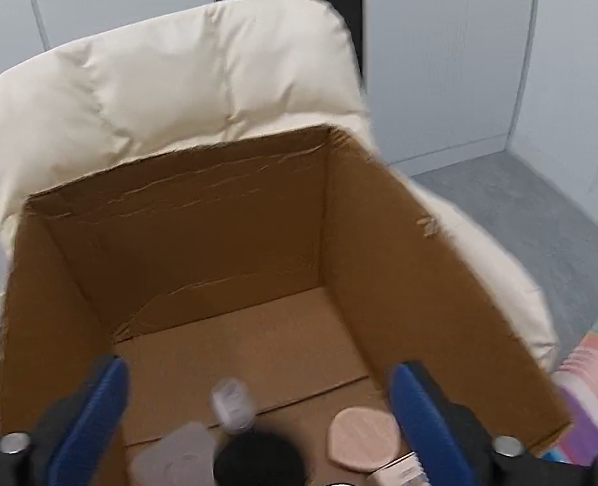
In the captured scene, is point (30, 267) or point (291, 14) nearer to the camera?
point (30, 267)

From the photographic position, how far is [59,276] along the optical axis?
0.303 meters

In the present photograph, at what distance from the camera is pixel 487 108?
1.312m

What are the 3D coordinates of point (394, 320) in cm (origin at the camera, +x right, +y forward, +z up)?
(8.0, 32.7, -6.4)

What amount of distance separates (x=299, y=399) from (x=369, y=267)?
15.0 centimetres

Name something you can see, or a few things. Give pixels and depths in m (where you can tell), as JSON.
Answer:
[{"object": "cream armchair", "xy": [158, 103], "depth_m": 0.452}, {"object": "open cardboard box", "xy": [419, 299], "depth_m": 0.280}, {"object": "black sponge puff", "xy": [259, 469]}]

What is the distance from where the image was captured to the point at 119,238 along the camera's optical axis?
0.342 metres

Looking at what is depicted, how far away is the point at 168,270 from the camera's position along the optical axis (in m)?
0.393

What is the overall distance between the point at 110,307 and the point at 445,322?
12.92 inches

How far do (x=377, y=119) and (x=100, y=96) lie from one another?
34.88 inches

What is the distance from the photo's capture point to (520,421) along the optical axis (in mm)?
186

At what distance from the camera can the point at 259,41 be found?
18.42 inches

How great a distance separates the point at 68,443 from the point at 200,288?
36.0 centimetres

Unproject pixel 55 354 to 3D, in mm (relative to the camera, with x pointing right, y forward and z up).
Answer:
(-178, 251, -83)

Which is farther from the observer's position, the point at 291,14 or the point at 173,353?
the point at 291,14

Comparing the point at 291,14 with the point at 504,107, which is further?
the point at 504,107

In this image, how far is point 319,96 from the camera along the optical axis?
492 millimetres

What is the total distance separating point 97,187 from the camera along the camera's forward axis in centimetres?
29.8
